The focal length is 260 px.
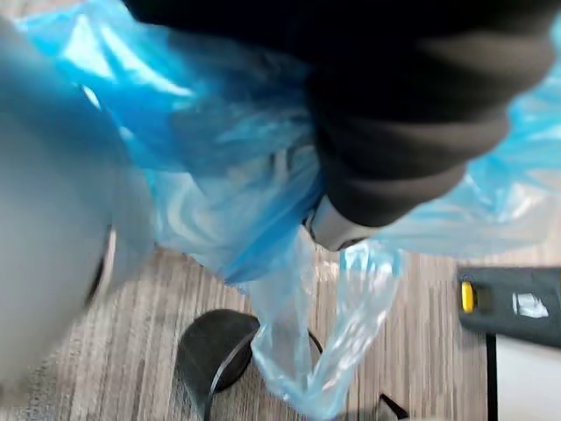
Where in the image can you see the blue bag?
(236, 202)

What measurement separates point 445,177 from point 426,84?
0.025m

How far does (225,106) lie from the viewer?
0.291 feet

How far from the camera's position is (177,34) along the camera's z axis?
82 millimetres

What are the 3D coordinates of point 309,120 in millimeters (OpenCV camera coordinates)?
(6, -30, 81)

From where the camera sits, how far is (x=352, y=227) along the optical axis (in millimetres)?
85

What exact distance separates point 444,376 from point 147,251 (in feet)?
4.642

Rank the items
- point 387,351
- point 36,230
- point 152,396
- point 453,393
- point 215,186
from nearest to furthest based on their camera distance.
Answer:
point 36,230, point 215,186, point 152,396, point 387,351, point 453,393

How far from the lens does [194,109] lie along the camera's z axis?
0.092m

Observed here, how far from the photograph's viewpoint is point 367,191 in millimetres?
67

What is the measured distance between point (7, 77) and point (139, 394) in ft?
2.329

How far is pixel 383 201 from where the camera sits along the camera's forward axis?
0.223 feet

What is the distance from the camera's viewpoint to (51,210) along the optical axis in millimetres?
64

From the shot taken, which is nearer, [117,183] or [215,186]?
[117,183]

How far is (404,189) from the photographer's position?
64 mm

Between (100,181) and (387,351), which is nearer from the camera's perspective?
(100,181)

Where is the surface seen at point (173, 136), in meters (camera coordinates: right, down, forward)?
(-0.044, -0.031, 0.101)

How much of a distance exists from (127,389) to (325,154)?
0.719 m
